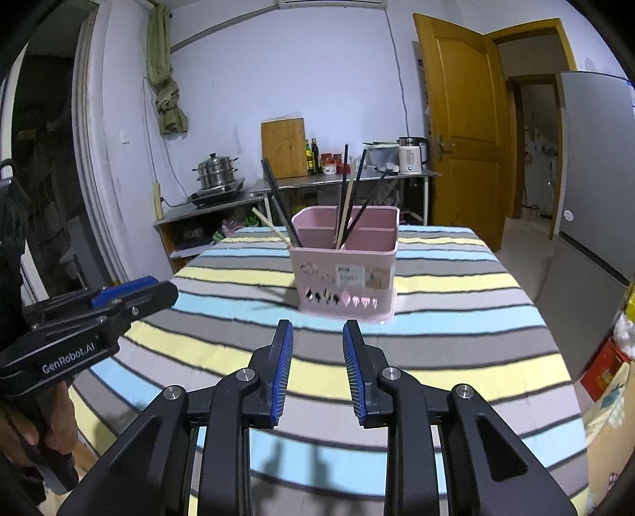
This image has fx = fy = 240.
> Camera distance of pixel (349, 104)?
Approx. 1.49 m.
> Which is closer to the camera if you compare pixel (468, 87) and pixel (394, 96)?
Pixel (468, 87).
> Given pixel (272, 418) and pixel (176, 230), return the one closer to the camera.
Pixel (272, 418).
> How much distance separates the camera from pixel (278, 97)?
Approx. 1.44 m.
> So how far is pixel (176, 230) from pixel (468, 87)?
Approx. 2.30 m.
> Say how far pixel (349, 104) is from pixel (278, 97).
Approx. 0.51 m.
